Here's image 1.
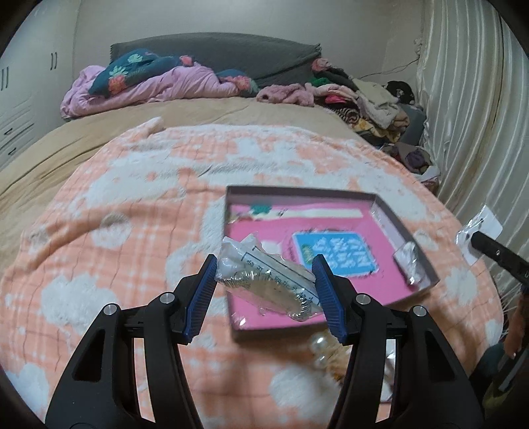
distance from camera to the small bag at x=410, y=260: 25 centimetres
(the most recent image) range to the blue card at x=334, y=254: 28 centimetres
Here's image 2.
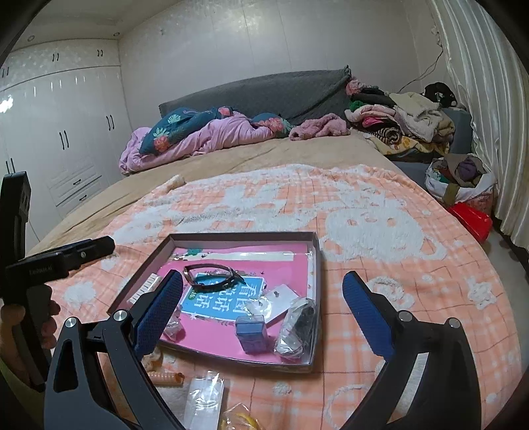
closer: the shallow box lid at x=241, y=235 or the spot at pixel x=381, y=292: the spot at pixel x=381, y=292
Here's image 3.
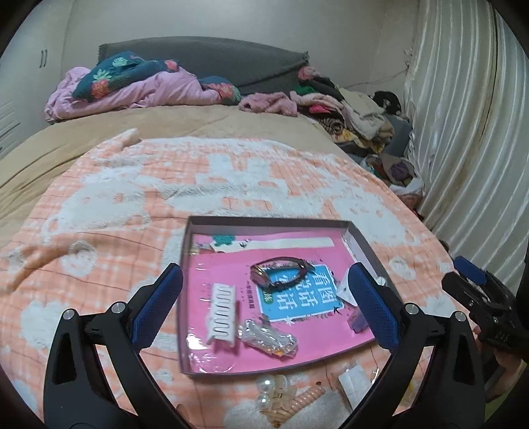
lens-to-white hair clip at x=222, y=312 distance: 19 centimetres
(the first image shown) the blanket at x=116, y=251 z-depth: 23 centimetres
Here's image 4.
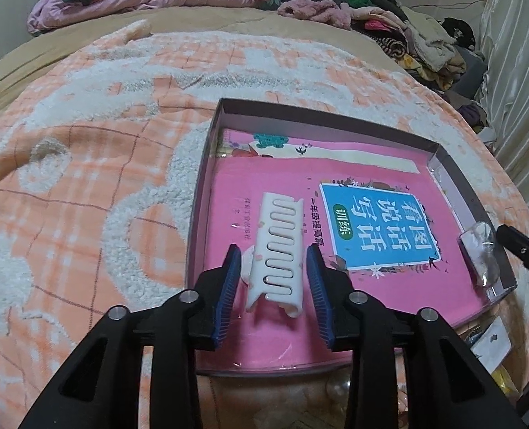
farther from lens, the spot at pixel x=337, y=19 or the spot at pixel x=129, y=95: the spot at pixel x=337, y=19
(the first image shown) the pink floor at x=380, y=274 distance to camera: 26 centimetres
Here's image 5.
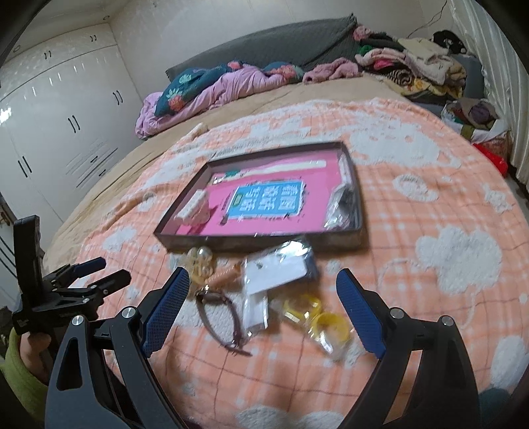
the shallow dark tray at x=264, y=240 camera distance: 23 centimetres
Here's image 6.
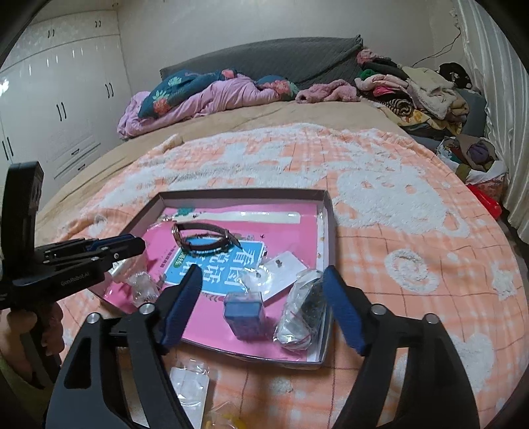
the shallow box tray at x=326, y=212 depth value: 27 centimetres
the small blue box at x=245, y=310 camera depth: 15 centimetres
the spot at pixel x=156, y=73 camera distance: 183 centimetres
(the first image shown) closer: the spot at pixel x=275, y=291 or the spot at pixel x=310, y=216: the spot at pixel x=275, y=291
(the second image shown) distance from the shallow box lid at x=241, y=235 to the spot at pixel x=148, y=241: 26 centimetres
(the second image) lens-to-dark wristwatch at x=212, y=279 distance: 32 centimetres
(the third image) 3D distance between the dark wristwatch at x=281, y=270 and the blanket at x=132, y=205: 30 centimetres
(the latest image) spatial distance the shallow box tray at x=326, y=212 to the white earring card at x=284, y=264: 10 centimetres
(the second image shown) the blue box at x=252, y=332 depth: 19 centimetres
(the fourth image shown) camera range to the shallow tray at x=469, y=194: 22 centimetres
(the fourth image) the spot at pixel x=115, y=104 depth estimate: 23 centimetres
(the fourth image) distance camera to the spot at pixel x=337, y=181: 22 centimetres
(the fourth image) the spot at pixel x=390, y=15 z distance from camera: 97 centimetres
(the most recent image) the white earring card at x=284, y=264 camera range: 22 centimetres
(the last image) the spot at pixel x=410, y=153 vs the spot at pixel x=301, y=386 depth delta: 29 centimetres
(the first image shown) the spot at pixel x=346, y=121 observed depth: 144 centimetres
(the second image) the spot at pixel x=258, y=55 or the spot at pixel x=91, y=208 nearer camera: the spot at pixel x=91, y=208
